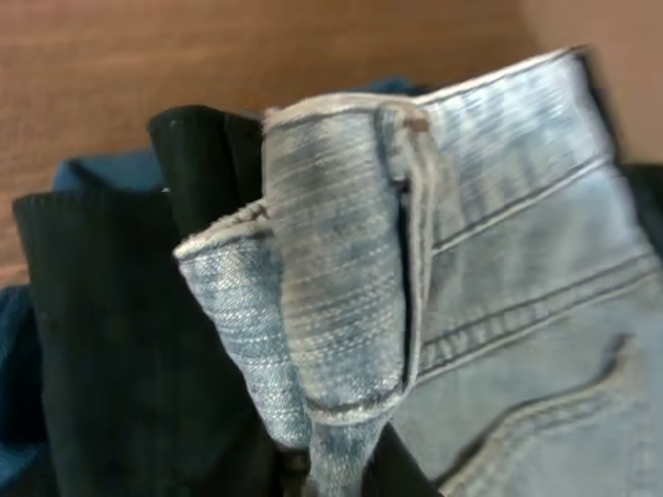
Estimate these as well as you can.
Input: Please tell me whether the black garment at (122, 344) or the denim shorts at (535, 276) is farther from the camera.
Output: the denim shorts
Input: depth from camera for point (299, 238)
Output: 8.0 centimeters
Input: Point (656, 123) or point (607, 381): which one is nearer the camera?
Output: point (607, 381)
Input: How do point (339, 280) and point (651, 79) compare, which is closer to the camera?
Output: point (339, 280)
